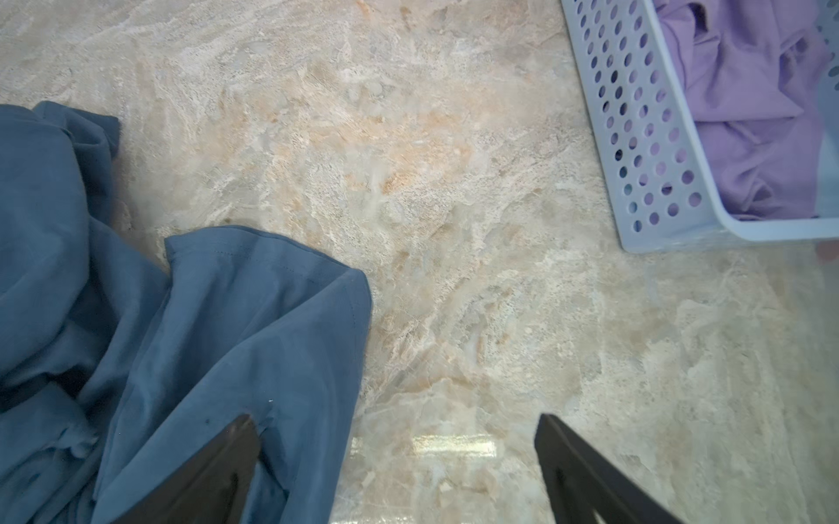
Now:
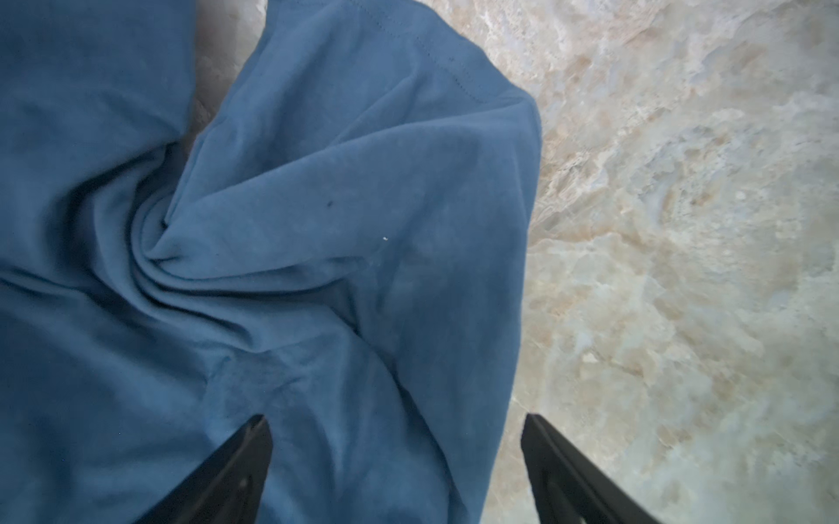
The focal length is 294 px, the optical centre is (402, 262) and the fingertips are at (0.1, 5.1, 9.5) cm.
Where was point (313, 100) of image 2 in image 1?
[205, 332]
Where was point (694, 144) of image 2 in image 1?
[489, 299]
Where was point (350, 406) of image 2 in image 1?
out of view
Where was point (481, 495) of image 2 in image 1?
out of view
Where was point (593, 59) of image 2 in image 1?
[410, 251]
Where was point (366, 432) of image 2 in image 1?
out of view
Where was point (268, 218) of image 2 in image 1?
[166, 461]
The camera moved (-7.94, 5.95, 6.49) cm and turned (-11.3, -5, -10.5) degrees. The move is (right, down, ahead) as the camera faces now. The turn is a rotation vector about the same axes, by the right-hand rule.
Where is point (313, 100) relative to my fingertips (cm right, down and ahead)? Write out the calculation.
Same point in image 1: (205, 332)
Lens distortion: small, but non-square pixels can throw off triangulation
Depth by eye: about 15.8 cm
Right of the camera: about -4.8 cm
Down from the camera: about -8.1 cm
From the fingertips = (right, down, depth) - fingertips = (-4.8, -8.1, 15.8) - (0.1, 5.1, 9.5) = (-4.9, -13.2, 6.3) cm
Between the fingers? no
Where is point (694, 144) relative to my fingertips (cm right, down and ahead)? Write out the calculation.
Same point in image 1: (489, 299)
Lens distortion: small
Corrected for the turn = (489, 299) rotated by (11.3, 5, 10.5) degrees = (513, 259)
Shift in x = 513 - 694 = -181 px
Pixels from centre = 513 - 402 = 111 px
Depth = (focal length * move right - pixels from centre * move ahead) / shift = (294 * (-7.94) - 111 * 6.49) / (-181) = (-2334.36 - 720.39) / (-181) = -3054.75 / (-181) = 16.9 cm
Right of the camera: about 16.8 cm
Down from the camera: about -6.3 cm
From the fingertips = (right, down, depth) - fingertips = (16.8, -6.3, 16.9) - (0.1, 5.1, 9.5) = (16.7, -11.4, 7.4) cm
Between the fingers? no
